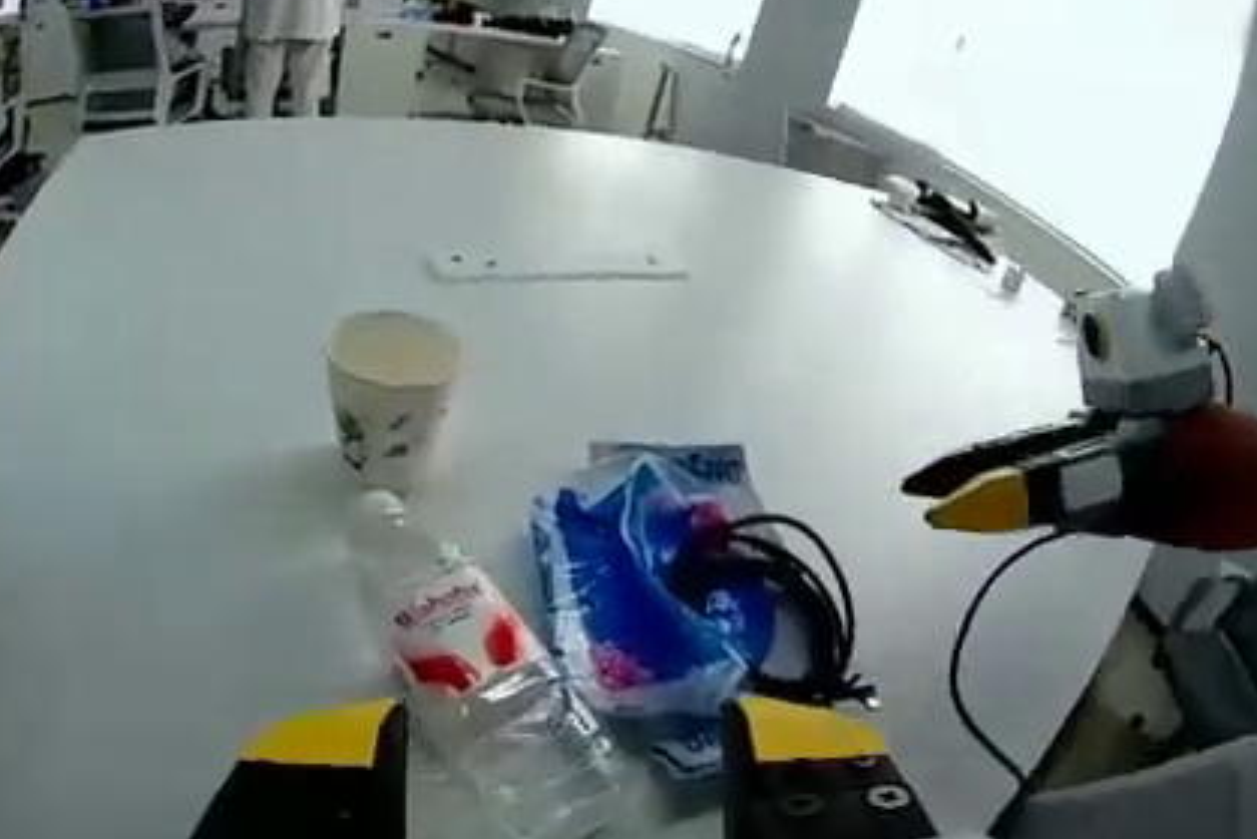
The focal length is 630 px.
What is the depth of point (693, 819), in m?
0.233
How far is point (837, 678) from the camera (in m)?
0.281
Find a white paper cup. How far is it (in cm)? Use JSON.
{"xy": [389, 359], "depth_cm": 32.5}
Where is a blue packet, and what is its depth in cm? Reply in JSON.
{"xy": [651, 660], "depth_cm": 26.6}
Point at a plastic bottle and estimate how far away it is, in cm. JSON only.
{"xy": [491, 702], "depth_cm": 21.3}
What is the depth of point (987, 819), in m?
0.241
